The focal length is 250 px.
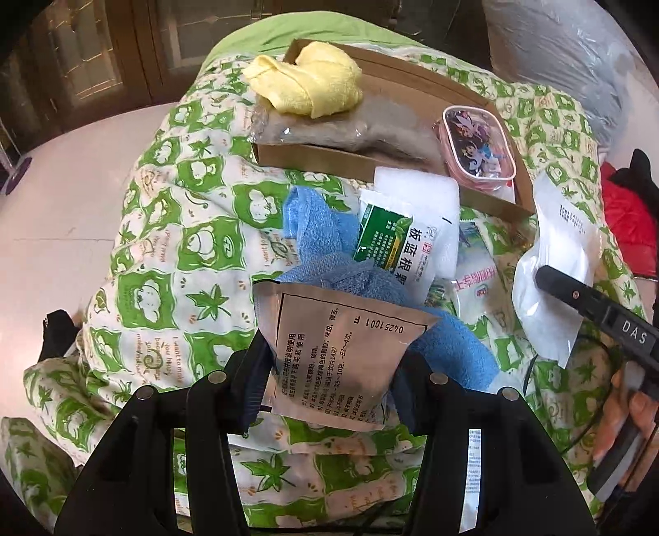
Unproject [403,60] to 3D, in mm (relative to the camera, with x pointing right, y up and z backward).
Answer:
(101, 271, -238)

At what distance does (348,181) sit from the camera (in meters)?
0.205

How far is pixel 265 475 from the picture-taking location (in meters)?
0.099

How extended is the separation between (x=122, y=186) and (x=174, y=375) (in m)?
0.917

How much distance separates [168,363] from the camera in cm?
12.2

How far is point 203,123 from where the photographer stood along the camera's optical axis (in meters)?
0.190

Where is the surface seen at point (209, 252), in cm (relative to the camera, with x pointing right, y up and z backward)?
(-7.1, 1.0, -14.4)

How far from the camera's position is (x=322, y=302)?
88 millimetres

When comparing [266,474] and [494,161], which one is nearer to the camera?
[266,474]

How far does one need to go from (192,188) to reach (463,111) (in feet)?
0.903

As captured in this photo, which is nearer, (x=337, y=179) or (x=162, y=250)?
(x=162, y=250)

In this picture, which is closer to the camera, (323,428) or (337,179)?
(323,428)

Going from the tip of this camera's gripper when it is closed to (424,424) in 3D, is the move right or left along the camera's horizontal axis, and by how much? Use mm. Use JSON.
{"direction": "right", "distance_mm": 30}

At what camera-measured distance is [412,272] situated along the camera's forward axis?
6.21 inches

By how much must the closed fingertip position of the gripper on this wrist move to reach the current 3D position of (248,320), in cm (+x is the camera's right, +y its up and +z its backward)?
(-4.7, 0.3, -1.6)

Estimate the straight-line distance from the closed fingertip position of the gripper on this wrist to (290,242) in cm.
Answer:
7.1

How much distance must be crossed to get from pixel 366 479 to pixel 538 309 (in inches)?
6.44

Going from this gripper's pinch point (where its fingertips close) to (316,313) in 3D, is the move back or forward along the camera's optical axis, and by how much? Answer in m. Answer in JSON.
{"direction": "back", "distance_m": 0.041}

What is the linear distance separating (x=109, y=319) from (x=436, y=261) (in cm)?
22.4

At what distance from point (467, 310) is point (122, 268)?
10.65 inches

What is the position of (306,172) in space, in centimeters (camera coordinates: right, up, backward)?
(-1.6, 8.0, -20.0)

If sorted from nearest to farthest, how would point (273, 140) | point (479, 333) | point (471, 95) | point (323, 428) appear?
point (323, 428), point (273, 140), point (479, 333), point (471, 95)

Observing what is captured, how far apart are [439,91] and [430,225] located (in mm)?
263

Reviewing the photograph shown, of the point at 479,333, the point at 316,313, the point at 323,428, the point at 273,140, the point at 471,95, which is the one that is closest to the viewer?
the point at 316,313

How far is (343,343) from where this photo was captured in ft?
0.302

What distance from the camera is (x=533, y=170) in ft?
0.799

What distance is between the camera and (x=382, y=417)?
0.095m
